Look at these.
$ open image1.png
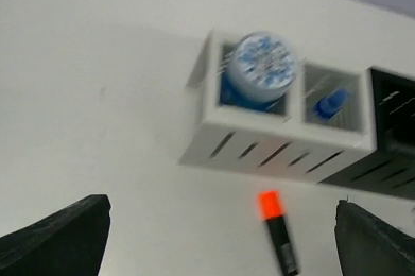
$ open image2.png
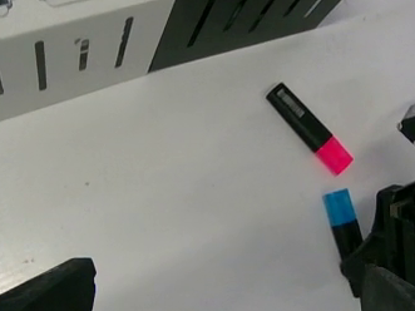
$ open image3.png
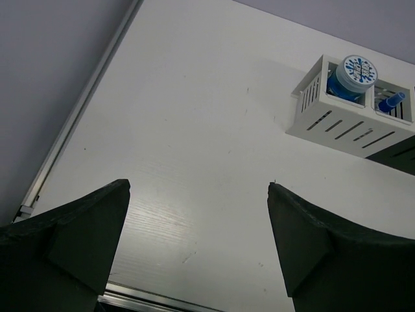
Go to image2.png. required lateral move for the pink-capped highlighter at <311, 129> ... right
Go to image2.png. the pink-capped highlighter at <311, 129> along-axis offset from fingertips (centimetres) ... 28.5
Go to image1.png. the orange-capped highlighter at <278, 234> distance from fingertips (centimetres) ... 36.2
